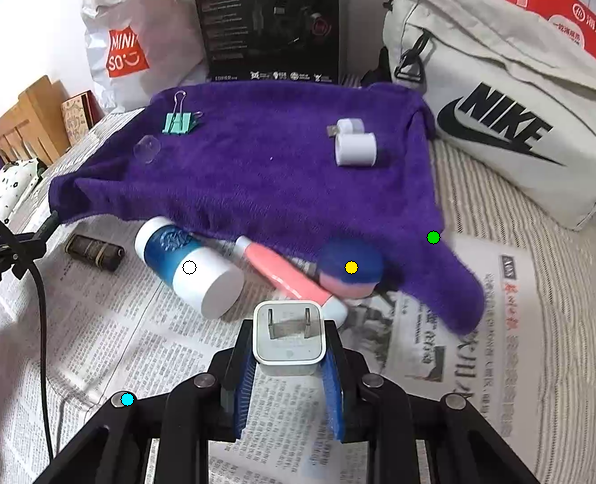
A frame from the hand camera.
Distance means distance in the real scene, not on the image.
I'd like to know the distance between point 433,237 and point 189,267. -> Approximately 137 mm
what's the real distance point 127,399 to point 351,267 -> Approximately 118 mm
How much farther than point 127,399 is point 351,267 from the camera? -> Approximately 85 mm
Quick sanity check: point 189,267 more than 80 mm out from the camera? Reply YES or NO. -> YES
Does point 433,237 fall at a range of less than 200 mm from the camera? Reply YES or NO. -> YES
